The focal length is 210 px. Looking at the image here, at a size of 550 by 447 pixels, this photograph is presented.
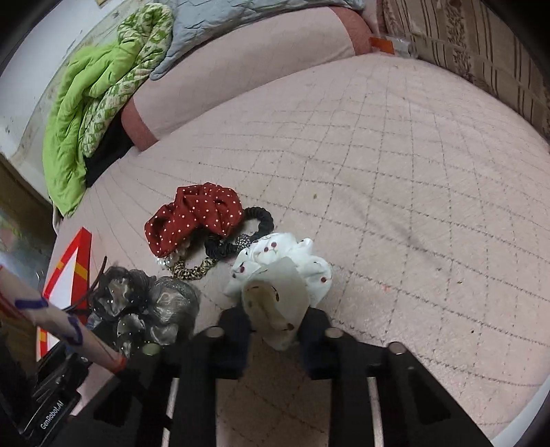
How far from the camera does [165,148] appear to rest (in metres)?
0.40

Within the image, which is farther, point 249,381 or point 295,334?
point 249,381

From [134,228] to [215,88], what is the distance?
0.41m

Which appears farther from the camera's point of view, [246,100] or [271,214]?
[246,100]

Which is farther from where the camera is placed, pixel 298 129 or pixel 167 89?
pixel 167 89

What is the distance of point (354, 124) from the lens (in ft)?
0.70

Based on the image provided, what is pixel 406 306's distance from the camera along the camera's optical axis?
10.6 centimetres

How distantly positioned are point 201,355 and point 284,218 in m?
0.13

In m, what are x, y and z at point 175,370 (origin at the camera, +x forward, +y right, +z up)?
(0.061, -0.036, -0.050)

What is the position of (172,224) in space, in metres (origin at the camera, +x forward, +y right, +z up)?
(0.158, -0.080, 0.010)

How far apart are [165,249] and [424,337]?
0.648 ft

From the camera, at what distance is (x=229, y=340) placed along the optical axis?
75mm

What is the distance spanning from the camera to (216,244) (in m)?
0.17

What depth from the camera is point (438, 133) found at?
0.16 meters

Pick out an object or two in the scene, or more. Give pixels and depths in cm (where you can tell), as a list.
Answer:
- pink quilted bed cover [395,164]: 16.4 cm
- white scrunchie [282,268]: 10.2 cm
- leopard-print band [190,270]
- red polka-dot scrunchie [192,213]: 15.8 cm

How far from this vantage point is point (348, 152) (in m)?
0.19

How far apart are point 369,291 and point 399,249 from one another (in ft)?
0.12

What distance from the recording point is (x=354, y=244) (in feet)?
0.47
